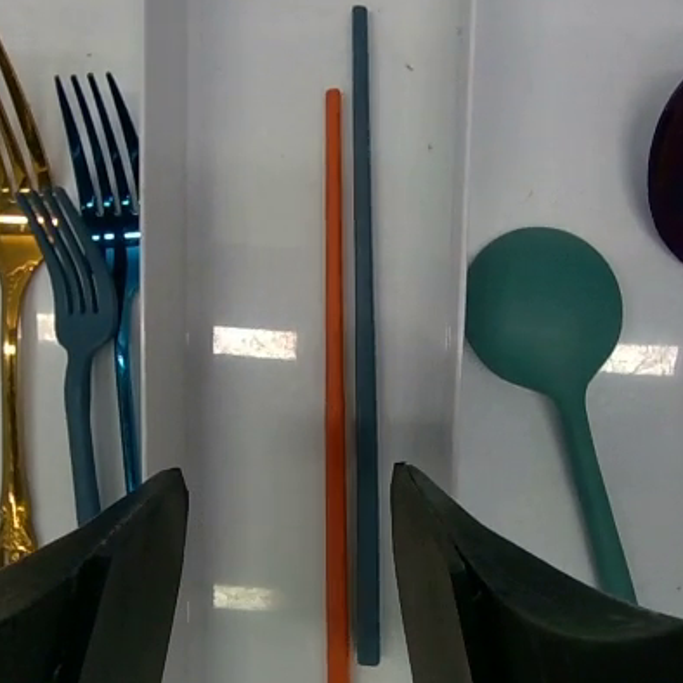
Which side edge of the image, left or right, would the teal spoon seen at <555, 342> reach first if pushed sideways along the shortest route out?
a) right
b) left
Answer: a
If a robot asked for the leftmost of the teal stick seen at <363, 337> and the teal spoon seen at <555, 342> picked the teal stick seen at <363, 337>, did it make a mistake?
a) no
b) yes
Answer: a
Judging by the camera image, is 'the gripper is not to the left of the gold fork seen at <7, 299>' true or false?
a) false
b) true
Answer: b
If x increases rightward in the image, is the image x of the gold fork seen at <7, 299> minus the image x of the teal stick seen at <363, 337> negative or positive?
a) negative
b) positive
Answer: a
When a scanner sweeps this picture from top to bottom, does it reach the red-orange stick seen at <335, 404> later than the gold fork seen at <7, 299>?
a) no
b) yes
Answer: b
